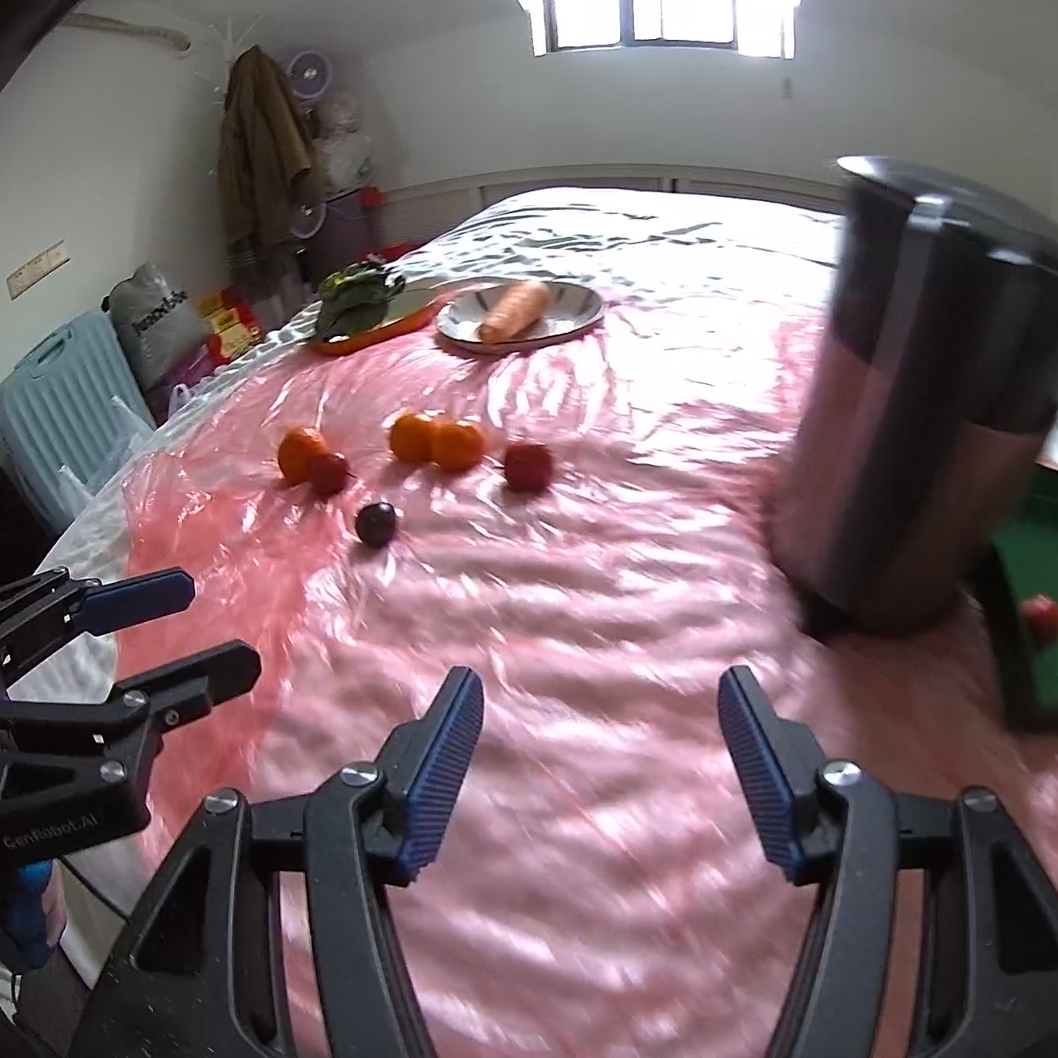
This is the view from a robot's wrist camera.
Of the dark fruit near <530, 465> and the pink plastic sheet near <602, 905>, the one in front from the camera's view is the pink plastic sheet.
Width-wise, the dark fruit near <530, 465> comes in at 3.2 centimeters.
